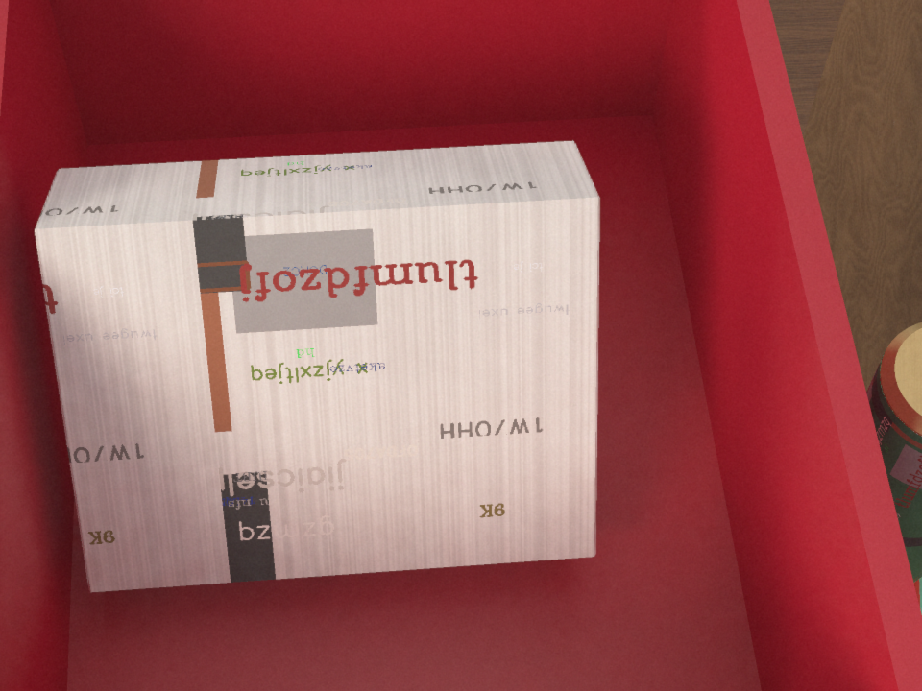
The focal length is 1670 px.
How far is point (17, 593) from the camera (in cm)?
57.9
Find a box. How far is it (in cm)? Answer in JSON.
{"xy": [327, 362], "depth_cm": 61.3}
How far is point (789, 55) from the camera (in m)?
2.033
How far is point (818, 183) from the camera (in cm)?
157.6
